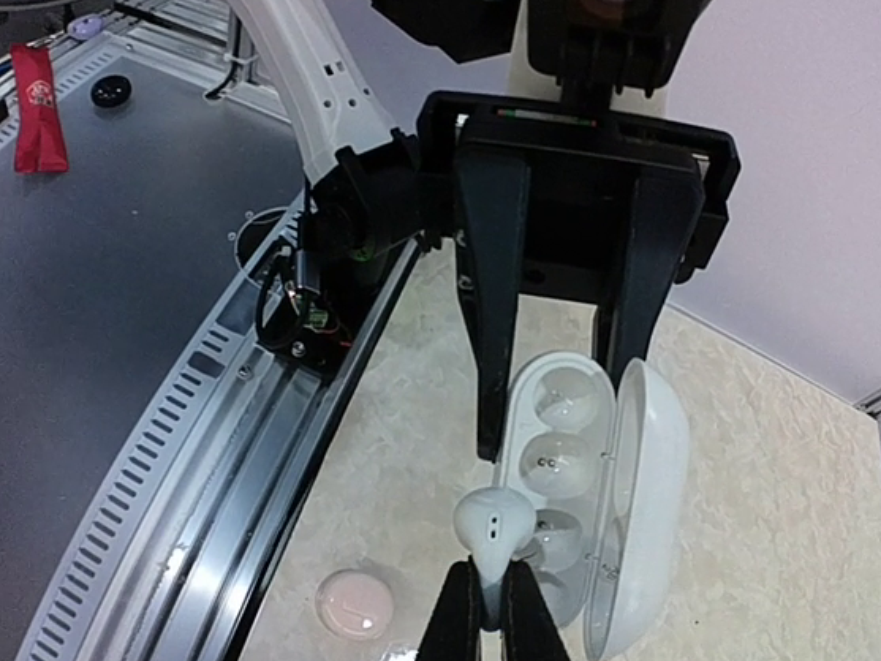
(1) Is this statement true or false: the lid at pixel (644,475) is not to the left of the plain white earbud at pixel (492,517)?
[a] true [b] false
Solution: a
(2) Which direction, right or left, must x grow across the image so that the plain white earbud at pixel (492,517) gets a smaller x than the lid?
[a] right [b] left
Solution: a
(3) Between the charging case at pixel (598,457) and the image centre, which has the larger pixel x-coordinate, the object or the centre?
[a] the centre [b] the object
Solution: b
